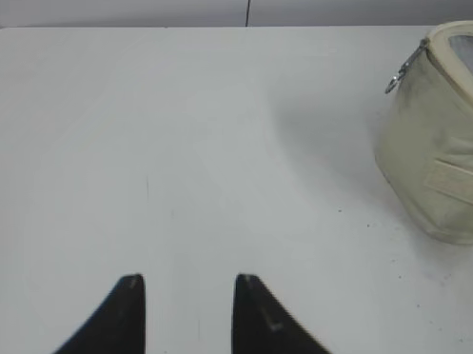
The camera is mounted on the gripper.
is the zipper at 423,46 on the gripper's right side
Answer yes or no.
yes

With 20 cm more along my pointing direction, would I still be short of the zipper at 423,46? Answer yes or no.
yes

